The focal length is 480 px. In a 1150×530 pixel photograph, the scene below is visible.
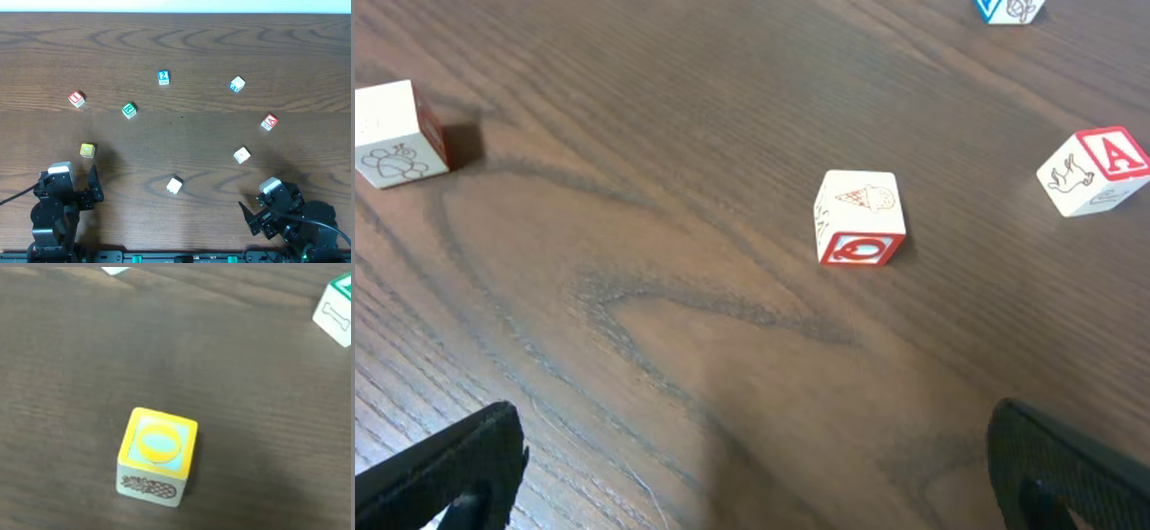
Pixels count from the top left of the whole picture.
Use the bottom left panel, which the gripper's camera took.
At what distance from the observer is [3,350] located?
0.26 metres

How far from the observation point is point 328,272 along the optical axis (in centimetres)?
33.7

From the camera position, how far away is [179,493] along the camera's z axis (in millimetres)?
210

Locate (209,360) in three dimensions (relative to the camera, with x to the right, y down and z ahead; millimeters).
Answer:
(19, -22, 276)

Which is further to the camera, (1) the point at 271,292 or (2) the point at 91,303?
(1) the point at 271,292

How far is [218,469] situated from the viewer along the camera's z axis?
23.7 centimetres

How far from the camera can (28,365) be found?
0.848 ft

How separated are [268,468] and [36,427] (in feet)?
0.38

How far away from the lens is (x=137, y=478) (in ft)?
0.68

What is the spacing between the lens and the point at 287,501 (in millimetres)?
232

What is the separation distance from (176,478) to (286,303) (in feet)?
0.54

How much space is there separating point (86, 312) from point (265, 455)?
0.13 meters

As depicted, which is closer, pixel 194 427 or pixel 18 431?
pixel 194 427

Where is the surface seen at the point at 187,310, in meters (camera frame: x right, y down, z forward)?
(0.007, -0.055, 0.298)

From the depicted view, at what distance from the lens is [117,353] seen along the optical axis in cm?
27.1

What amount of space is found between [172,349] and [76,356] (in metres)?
0.06

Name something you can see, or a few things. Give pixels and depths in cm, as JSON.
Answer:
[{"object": "yellow cube", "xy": [158, 456], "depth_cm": 20.2}]

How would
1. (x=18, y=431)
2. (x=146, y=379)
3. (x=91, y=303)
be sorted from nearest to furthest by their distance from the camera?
(x=18, y=431) → (x=146, y=379) → (x=91, y=303)
